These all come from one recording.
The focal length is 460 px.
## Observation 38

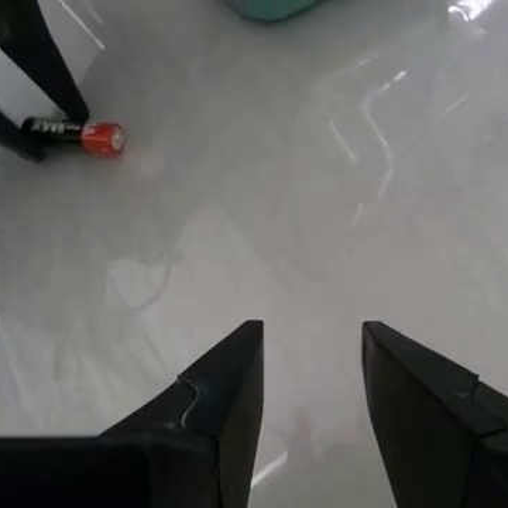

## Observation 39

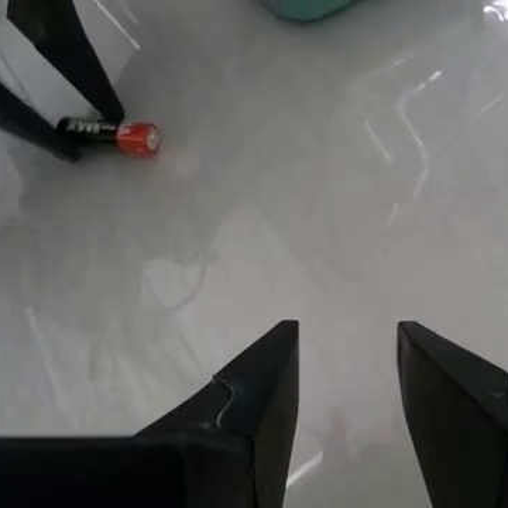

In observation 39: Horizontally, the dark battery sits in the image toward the left.
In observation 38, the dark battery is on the left.
